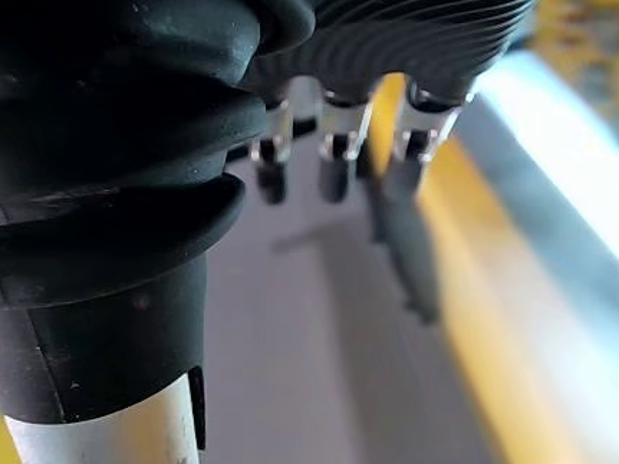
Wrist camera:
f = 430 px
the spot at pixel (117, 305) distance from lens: 0.066 m
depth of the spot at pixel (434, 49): 0.112 m
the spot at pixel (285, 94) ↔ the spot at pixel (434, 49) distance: 0.043 m
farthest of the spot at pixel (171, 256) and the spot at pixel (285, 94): the spot at pixel (285, 94)
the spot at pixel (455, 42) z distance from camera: 0.109 m
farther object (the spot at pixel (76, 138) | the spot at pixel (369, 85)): the spot at pixel (369, 85)
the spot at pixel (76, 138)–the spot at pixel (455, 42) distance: 0.093 m
